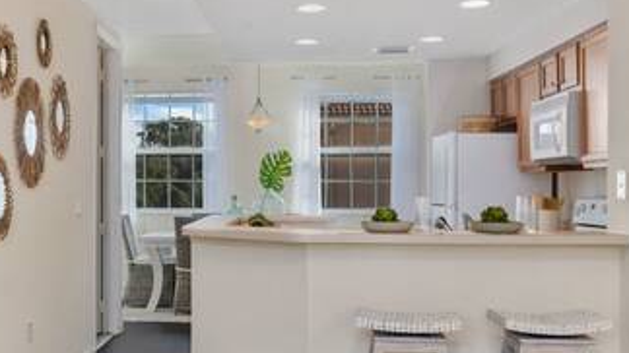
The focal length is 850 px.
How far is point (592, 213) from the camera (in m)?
5.211
